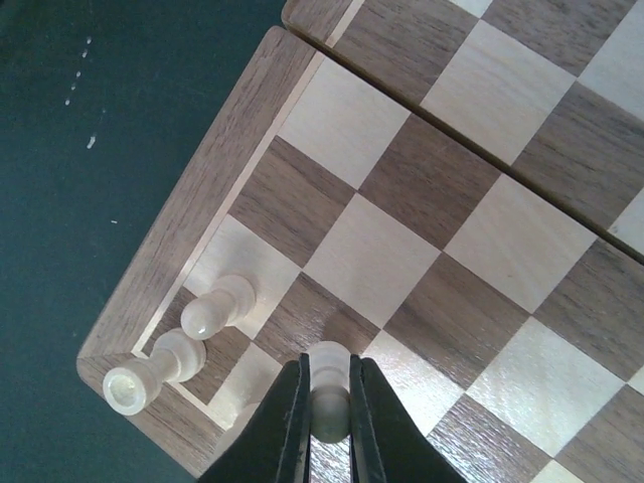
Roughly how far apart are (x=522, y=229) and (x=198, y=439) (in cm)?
12.6

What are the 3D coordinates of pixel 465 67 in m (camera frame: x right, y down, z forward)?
(0.041, -0.049, 0.109)

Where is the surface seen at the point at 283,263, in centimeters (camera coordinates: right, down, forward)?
(-1.1, 0.6, 12.5)

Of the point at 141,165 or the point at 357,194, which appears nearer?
the point at 357,194

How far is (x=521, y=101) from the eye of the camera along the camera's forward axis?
0.107m

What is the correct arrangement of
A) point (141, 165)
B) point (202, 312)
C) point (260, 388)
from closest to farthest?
1. point (202, 312)
2. point (260, 388)
3. point (141, 165)

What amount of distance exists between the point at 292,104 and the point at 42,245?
134mm

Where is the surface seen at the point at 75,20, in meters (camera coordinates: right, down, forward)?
(-0.101, -0.092, 0.162)

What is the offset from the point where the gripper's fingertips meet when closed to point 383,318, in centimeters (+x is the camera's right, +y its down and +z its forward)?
(1.7, -1.0, 2.4)

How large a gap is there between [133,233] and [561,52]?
16.1 centimetres

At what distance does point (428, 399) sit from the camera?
0.391 feet

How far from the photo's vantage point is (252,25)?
146mm

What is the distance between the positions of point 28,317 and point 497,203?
0.201 metres

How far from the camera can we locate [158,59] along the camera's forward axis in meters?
0.155

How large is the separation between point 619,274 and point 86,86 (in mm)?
202

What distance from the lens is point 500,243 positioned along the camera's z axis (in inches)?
4.37

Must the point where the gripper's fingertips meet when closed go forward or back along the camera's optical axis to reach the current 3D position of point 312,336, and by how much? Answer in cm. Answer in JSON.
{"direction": "forward", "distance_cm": 3.0}

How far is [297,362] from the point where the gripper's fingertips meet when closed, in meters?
0.014

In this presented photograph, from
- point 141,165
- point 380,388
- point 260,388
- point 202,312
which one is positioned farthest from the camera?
point 141,165

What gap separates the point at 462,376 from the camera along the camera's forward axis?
11.6 cm

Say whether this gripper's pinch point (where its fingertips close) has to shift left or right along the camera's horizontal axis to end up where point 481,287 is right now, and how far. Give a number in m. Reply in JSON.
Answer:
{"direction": "right", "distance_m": 0.044}

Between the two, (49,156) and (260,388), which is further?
(49,156)

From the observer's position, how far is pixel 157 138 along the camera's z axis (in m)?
0.158

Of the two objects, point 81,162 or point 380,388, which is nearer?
point 380,388

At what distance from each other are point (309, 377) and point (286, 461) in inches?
1.15

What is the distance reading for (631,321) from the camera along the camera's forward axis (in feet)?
0.347

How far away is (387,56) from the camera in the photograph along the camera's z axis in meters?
0.113
